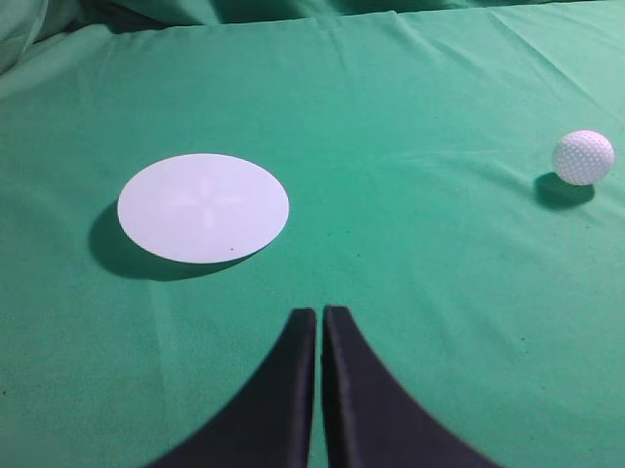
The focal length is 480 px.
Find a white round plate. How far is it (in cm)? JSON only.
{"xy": [202, 208], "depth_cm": 34.5}
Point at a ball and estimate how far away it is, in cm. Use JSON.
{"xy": [583, 158], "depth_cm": 33.6}
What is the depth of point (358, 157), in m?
0.40
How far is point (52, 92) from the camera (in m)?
0.51
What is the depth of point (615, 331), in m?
0.26
